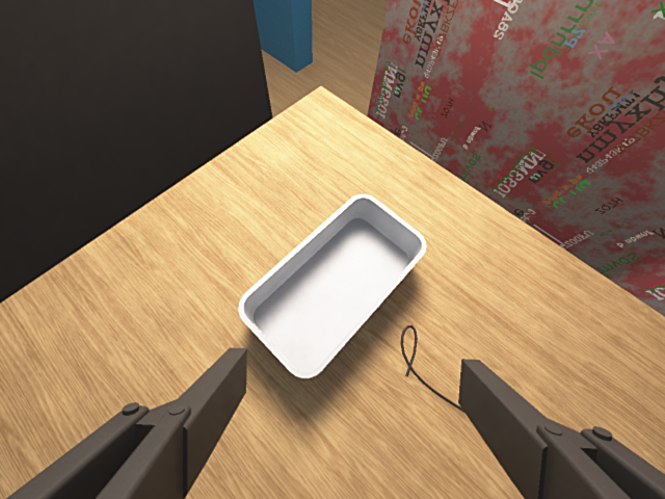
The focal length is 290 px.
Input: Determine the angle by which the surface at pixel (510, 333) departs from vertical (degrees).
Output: 90
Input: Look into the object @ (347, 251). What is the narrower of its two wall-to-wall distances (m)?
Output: 0.11
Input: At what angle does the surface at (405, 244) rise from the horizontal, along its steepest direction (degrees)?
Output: 89
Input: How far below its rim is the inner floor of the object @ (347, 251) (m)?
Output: 0.06
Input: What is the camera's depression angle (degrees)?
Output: 65
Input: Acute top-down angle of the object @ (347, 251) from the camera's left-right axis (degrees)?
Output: 47
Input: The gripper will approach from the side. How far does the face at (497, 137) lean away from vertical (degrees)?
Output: 0
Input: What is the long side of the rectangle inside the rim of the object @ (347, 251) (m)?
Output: 0.22
